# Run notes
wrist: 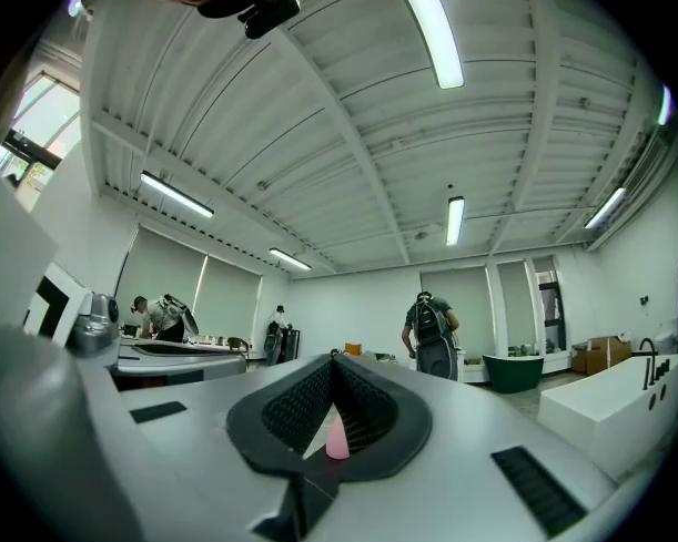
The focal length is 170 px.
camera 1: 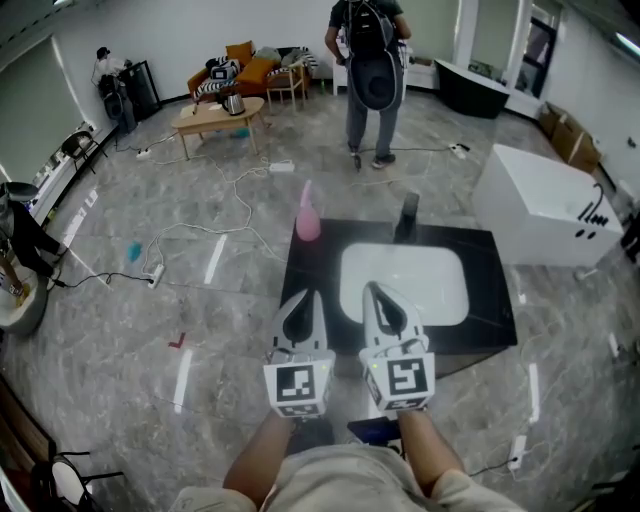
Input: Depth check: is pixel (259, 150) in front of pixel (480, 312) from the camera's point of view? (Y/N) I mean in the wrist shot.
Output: Y.
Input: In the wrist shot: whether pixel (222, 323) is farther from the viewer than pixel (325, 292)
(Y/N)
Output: N.
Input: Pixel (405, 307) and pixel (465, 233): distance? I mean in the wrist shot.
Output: distance from pixel (405, 307) to pixel (465, 233) is roughly 2.05 m
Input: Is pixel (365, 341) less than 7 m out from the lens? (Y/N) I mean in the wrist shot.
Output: Y.
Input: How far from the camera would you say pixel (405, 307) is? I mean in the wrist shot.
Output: Pixel (405, 307) appears at a camera distance of 3.70 m.
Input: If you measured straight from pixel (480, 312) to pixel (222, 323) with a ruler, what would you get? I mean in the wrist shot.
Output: The segment joining pixel (480, 312) and pixel (222, 323) has a length of 6.09 m.
